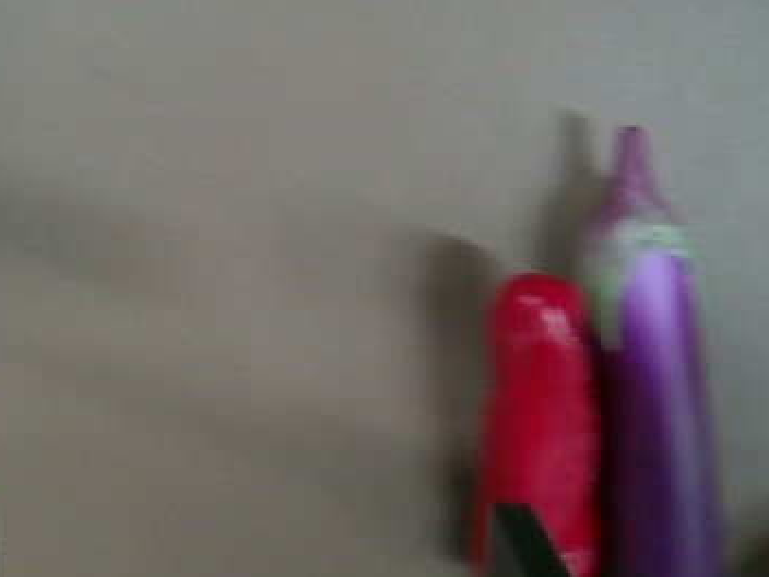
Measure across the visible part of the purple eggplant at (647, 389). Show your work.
Actual span: about 3.3 cm
Endpoints: (603, 393), (703, 386)
Span in the image = sqrt((703 - 603)^2 + (393 - 386)^2) = 100 px
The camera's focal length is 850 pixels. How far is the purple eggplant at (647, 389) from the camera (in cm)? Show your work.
Distance from the camera = focal length * actual span / span in the image = 850 * 3.3 / 100 = 28.1 cm
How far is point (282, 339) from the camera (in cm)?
31.2
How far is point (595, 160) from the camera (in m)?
0.30
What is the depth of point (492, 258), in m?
0.31
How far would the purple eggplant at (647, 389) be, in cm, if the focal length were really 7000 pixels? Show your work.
Distance from the camera = focal length * actual span / span in the image = 7000 * 3.3 / 100 = 231.0 cm
